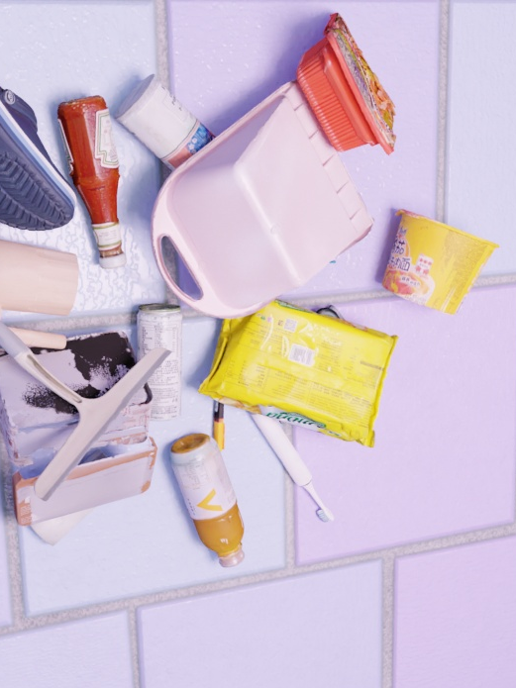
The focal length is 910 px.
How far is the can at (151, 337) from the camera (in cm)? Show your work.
Endpoints: (158, 303), (158, 419)
Actual size: about 15.0 cm
Size in pixels = 419 - 303 = 116 px
Distance from the camera = focal length * actual size / size in pixels = 910 * 15.0 / 116 = 117.7 cm
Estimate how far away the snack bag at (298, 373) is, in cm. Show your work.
Endpoints: (218, 339), (382, 390)
Actual size: about 22.5 cm
Size in pixels = sqrt((382 - 218)^2 + (390 - 339)^2) = 172 px
Distance from the camera = focal length * actual size / size in pixels = 910 * 22.5 / 172 = 119.0 cm
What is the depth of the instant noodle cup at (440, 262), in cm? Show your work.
Endpoints: (396, 213), (496, 248)
Actual size: about 14.4 cm
Size in pixels = sqrt((496 - 396)^2 + (248 - 213)^2) = 106 px
Distance from the camera = focal length * actual size / size in pixels = 910 * 14.4 / 106 = 123.6 cm
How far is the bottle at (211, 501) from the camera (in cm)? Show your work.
Endpoints: (188, 434), (232, 567)
Actual size: about 18.9 cm
Size in pixels = sqrt((232 - 188)^2 + (567 - 434)^2) = 140 px
Distance from the camera = focal length * actual size / size in pixels = 910 * 18.9 / 140 = 122.8 cm
